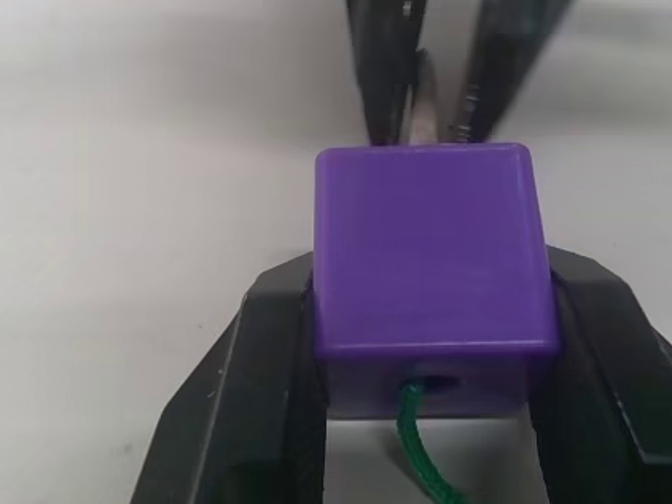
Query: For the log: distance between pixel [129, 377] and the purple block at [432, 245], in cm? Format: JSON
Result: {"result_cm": 5}
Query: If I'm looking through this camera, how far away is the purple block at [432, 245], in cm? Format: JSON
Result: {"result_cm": 8}
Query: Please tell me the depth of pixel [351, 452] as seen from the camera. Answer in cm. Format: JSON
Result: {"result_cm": 9}
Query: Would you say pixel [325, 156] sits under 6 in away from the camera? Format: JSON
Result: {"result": true}
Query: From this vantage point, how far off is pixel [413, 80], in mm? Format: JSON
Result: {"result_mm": 106}
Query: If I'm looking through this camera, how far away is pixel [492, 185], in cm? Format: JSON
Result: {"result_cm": 8}
